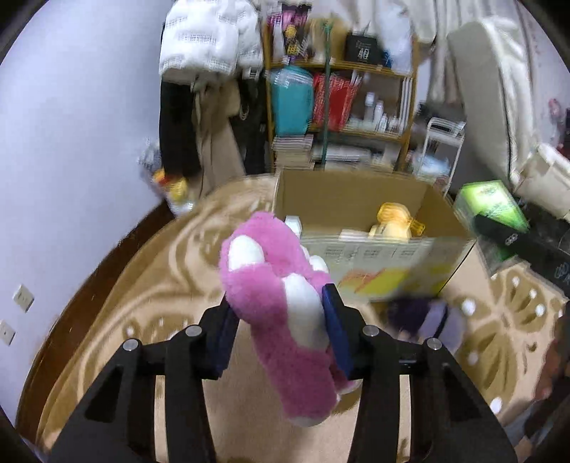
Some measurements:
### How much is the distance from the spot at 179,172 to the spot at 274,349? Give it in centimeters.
102.2 centimeters

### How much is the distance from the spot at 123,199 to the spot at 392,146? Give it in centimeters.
138.2 centimeters

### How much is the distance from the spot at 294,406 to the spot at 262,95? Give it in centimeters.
123.4 centimeters

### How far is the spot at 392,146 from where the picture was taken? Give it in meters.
0.969 meters

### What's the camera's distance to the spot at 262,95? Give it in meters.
1.006 meters

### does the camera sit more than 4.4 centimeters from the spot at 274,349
yes

